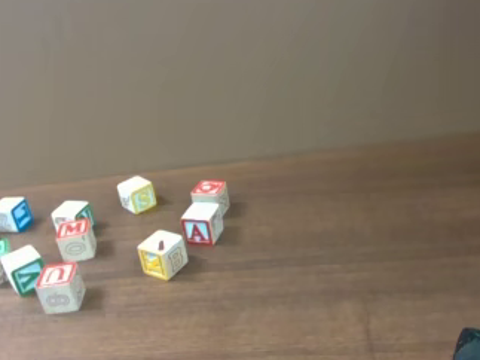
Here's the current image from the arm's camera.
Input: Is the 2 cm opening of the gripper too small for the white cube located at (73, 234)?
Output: yep
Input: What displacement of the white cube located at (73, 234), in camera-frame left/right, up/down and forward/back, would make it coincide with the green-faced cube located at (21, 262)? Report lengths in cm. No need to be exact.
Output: 4 cm to the left, 2 cm down, 3 cm back
